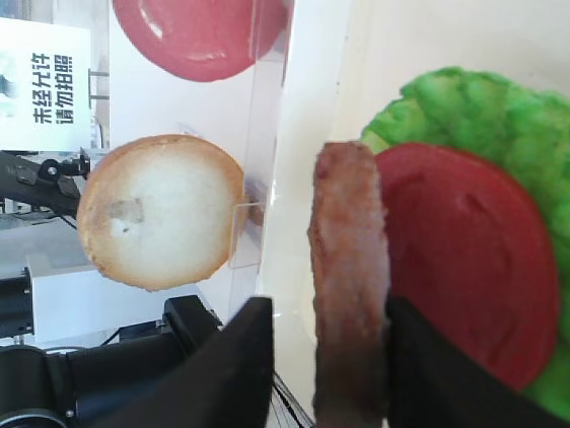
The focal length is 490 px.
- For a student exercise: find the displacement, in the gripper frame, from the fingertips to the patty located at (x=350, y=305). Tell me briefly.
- Go 0.6 centimeters right, 1.0 centimeters up and 0.6 centimeters back.
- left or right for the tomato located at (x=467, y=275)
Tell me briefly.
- right
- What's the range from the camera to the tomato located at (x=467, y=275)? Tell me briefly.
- About 14.3 centimeters from the camera.
